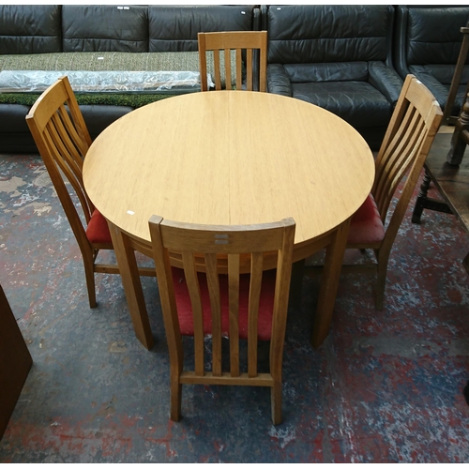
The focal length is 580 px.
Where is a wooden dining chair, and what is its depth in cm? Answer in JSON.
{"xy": [391, 173], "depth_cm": 217.2}
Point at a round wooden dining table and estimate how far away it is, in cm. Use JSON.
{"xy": [229, 178], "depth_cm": 197.1}
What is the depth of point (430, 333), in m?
2.30
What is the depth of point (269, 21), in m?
3.65
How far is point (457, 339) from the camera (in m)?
2.27
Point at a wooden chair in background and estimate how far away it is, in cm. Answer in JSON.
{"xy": [68, 161], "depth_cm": 215.0}
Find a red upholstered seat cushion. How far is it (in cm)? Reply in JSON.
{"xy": [223, 288], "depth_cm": 194.8}
